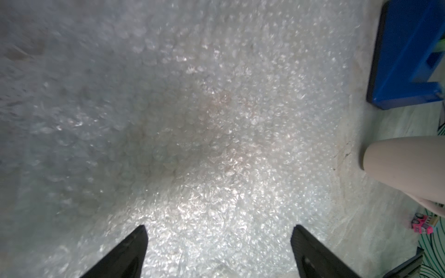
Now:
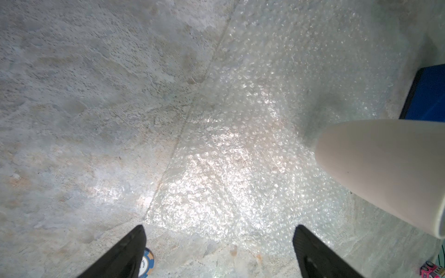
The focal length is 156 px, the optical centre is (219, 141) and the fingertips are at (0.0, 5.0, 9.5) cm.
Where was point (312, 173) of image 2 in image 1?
[281, 161]
